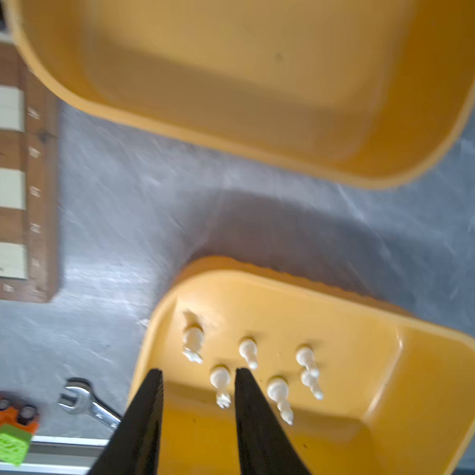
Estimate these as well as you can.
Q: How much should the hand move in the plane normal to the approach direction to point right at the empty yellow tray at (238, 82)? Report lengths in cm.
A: To line the gripper up with the empty yellow tray at (238, 82) in its own frame, it should move 3.1 cm right and 9.0 cm up.
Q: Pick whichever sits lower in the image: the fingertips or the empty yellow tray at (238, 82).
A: In the image, the fingertips appear lower than the empty yellow tray at (238, 82).
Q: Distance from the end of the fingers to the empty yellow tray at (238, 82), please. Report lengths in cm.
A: About 18.3 cm from the empty yellow tray at (238, 82).
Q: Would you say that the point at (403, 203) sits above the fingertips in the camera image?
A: Yes.
